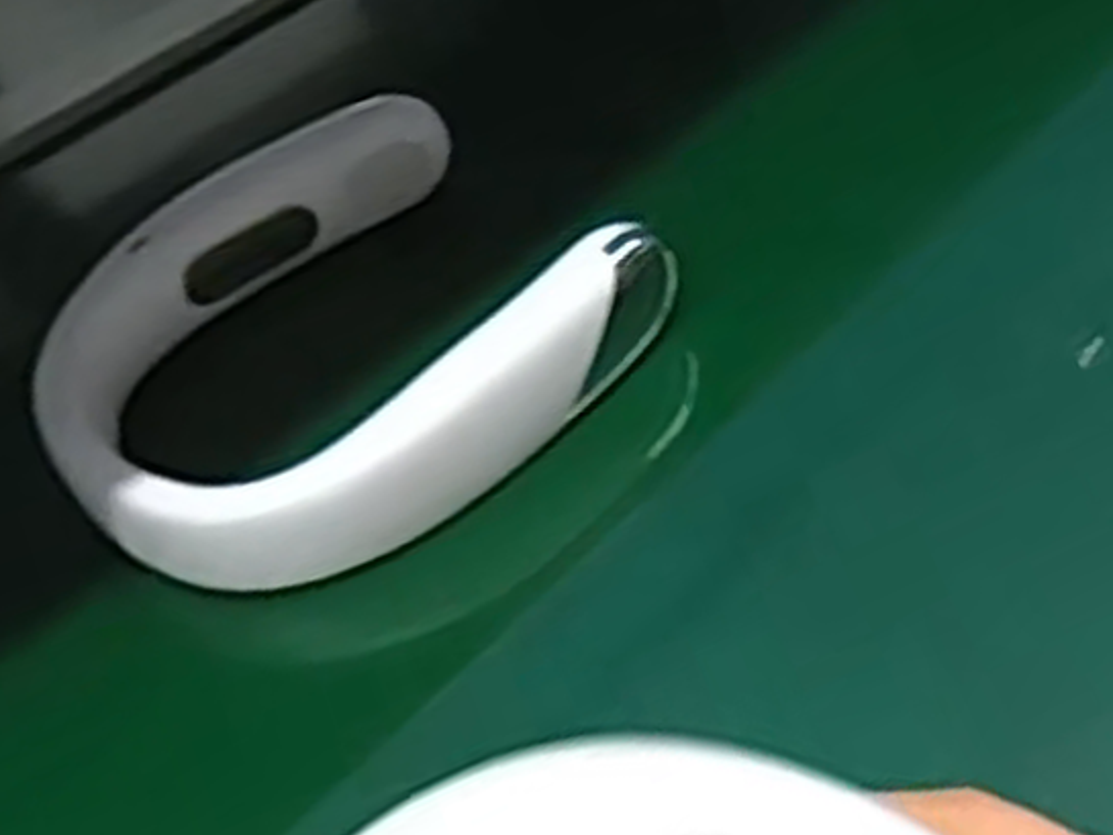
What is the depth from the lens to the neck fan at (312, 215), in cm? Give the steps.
Edge pixels: (173, 583), (627, 222)
True span parallel to the image plane: about 21.3 cm
Apparent span = sqrt((627 - 173)^2 + (583 - 222)^2) = 580 px
Focal length: about 1590 px
Depth = focal length * true span / apparent span = 1590 * 21.3 / 580 = 58.4 cm
